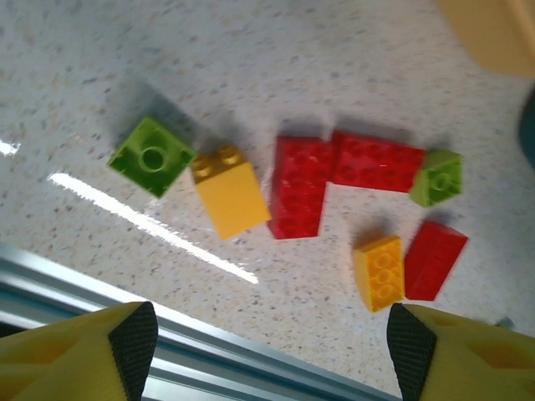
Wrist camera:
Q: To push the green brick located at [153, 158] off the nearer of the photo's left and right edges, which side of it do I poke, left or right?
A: right
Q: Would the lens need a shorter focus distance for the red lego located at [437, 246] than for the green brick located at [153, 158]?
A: no
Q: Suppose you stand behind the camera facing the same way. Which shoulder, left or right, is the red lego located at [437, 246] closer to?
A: right
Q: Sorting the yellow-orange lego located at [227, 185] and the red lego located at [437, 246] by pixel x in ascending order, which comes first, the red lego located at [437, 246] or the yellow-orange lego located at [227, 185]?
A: the yellow-orange lego
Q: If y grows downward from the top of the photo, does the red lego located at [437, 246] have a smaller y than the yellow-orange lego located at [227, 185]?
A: no
